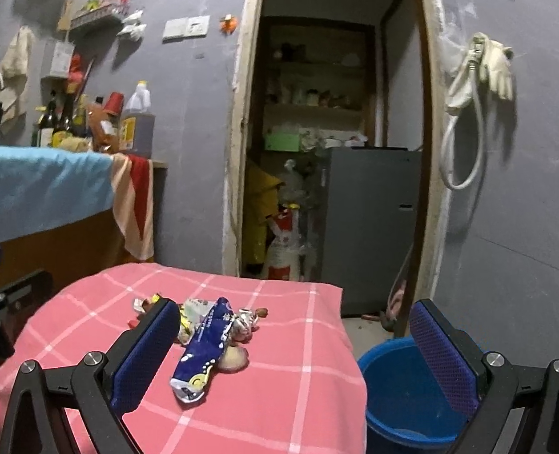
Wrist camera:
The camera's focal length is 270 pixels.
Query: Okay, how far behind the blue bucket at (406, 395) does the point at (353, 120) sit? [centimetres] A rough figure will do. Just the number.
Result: 155
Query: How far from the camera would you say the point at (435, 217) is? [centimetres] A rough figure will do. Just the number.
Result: 86
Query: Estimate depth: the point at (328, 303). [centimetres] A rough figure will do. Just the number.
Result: 47
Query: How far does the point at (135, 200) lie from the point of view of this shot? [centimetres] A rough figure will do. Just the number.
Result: 65
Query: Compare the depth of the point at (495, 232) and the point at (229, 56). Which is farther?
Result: point at (229, 56)
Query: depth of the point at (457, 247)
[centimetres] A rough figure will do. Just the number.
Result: 85
